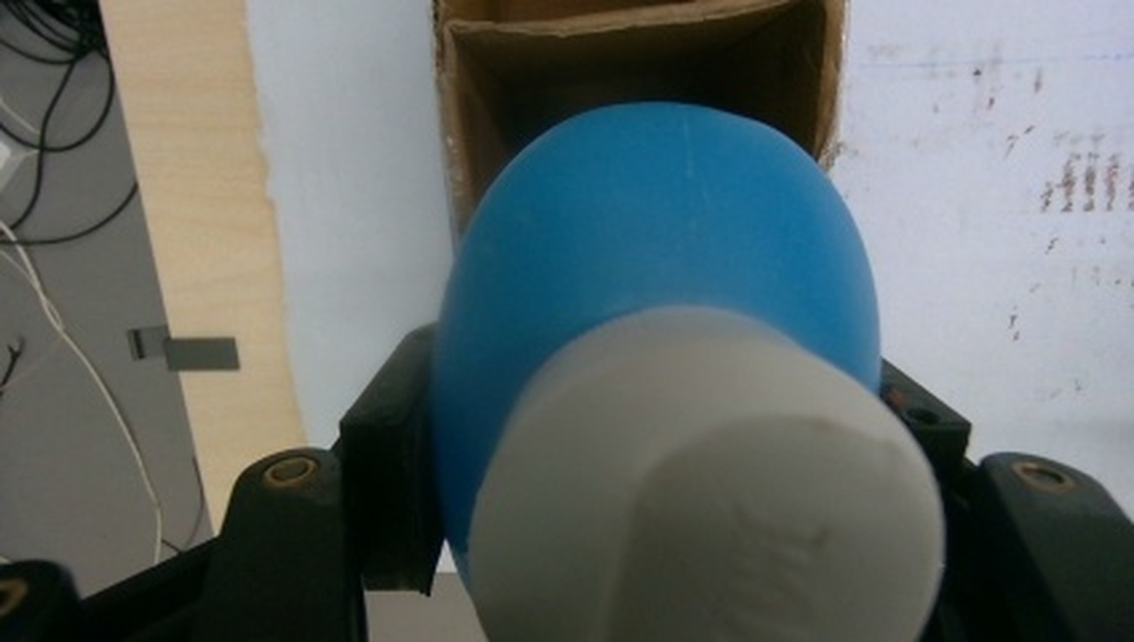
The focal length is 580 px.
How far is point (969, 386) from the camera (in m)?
0.34
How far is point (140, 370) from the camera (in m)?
1.02
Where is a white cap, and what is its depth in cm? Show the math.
Pixel: (710, 504)
Endpoints: (488, 474), (929, 474)
Span in the image = 929 - 488 = 441 px
True span ≈ 4.0 cm
Distance = focal length * true span / span in the image = 580 * 4.0 / 441 = 5.3 cm
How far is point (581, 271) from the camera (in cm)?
6.7
